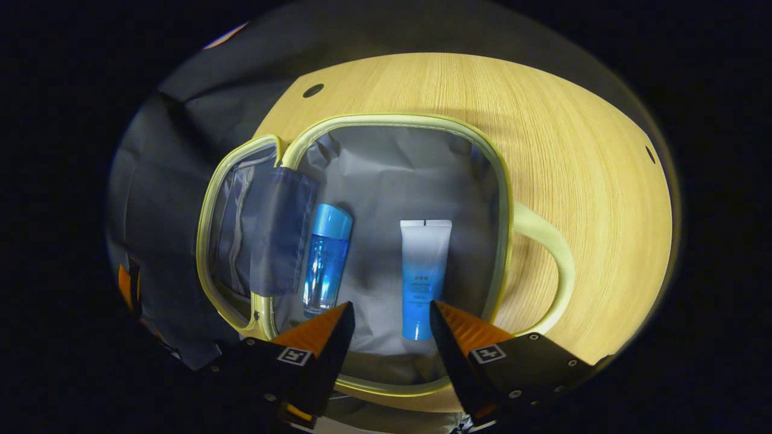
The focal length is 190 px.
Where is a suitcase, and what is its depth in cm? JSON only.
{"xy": [386, 123], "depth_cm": 15.8}
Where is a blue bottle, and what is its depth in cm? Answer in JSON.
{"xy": [325, 259], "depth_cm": 19.7}
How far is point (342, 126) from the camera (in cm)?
17.8
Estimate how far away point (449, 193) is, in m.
0.19
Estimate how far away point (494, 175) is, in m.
0.14
